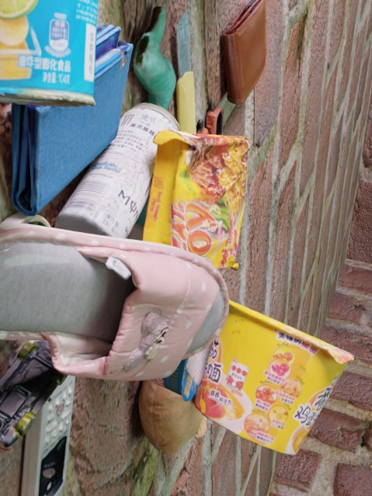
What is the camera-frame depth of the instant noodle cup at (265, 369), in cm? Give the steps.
Edge pixels: (210, 348), (327, 400)
Real size across the view ≈ 12.3 cm
Size in pixels = √((327 - 210)² + (400 - 348)²) = 128 px
Focal length ≈ 710 px
Depth = focal length × real size / size in pixels = 710 × 12.3 / 128 = 68.2 cm
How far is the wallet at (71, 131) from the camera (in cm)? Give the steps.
Edge pixels: (118, 27), (17, 210)
Real size across the view ≈ 15.5 cm
Size in pixels = √((118 - 17)² + (210 - 27)²) = 209 px
Depth = focal length × real size / size in pixels = 710 × 15.5 / 209 = 52.7 cm
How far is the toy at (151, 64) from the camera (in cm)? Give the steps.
Edge pixels: (153, 8), (168, 107)
Real size across the view ≈ 9.5 cm
Size in pixels = √((168 - 153)² + (107 - 8)²) = 100 px
Depth = focal length × real size / size in pixels = 710 × 9.5 / 100 = 67.5 cm
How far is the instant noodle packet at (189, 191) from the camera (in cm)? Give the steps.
Edge pixels: (234, 135), (218, 269)
Real size across the view ≈ 11.7 cm
Size in pixels = √((234 - 218)² + (269 - 135)²) = 135 px
Depth = focal length × real size / size in pixels = 710 × 11.7 / 135 = 61.5 cm
